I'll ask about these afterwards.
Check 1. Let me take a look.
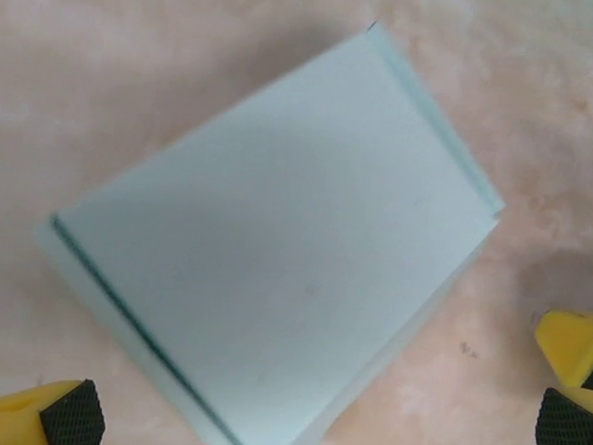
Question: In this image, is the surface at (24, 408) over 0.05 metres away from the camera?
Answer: yes

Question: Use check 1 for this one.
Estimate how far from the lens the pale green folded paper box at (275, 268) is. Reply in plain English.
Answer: The pale green folded paper box at (275, 268) is at a depth of 0.163 metres.

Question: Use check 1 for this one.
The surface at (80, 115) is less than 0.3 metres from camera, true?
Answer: yes

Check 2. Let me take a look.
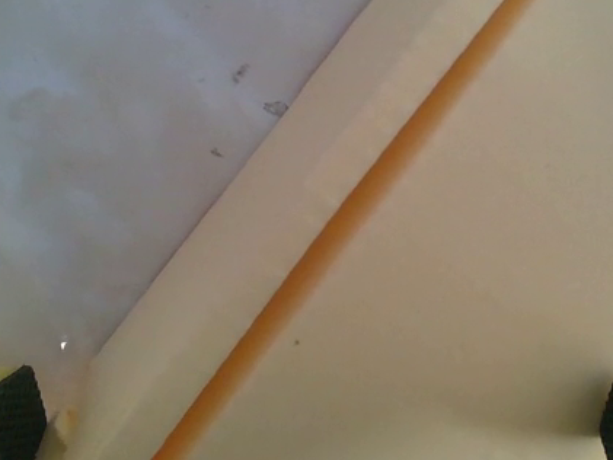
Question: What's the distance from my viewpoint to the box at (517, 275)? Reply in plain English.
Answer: In this image, the depth of the box at (517, 275) is roughly 0.083 metres.

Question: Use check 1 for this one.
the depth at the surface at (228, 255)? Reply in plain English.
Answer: From the lens, the surface at (228, 255) is about 0.157 metres away.

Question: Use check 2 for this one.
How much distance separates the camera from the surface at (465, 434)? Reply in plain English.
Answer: The surface at (465, 434) sits 0.088 metres from the camera.

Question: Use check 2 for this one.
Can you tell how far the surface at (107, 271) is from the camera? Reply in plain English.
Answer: Looking through the camera, the surface at (107, 271) is about 0.106 metres away.

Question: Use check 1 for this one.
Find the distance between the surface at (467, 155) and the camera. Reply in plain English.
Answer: The picture puts the surface at (467, 155) at a depth of 0.205 metres.

